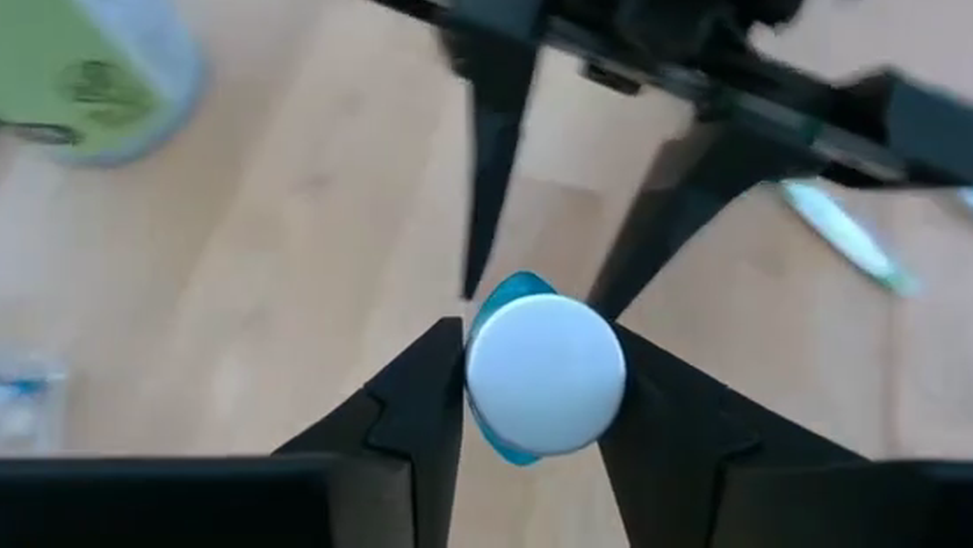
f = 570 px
Does the toothbrush at (x=810, y=202) or the white cap sit farther from the camera?
toothbrush
For my lab report, what is the width of the white cap in mm?
23
